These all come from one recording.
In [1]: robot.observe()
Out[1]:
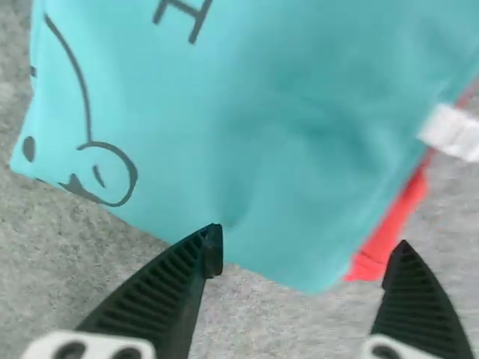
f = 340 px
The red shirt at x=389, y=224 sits 14.9 cm from the camera.
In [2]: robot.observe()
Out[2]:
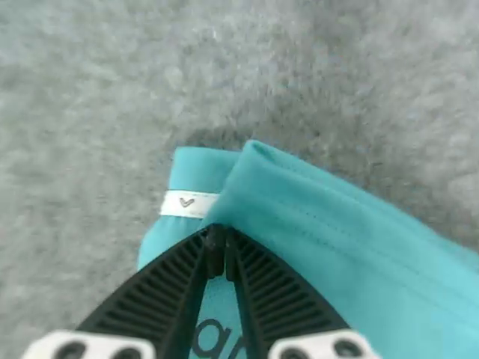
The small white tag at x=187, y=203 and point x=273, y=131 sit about 5.2 cm from each other.
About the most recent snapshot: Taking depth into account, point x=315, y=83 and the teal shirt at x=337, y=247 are 7.6 cm apart.
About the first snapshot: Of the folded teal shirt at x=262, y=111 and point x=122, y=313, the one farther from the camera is the folded teal shirt at x=262, y=111.
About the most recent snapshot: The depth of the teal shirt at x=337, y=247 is 14.3 cm.
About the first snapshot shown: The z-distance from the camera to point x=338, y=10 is 12.5 cm.
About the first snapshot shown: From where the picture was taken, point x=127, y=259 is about 20.7 cm away.
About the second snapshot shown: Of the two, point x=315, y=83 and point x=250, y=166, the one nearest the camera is point x=250, y=166.
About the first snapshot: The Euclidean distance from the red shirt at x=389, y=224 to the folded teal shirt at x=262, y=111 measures 7.5 cm.
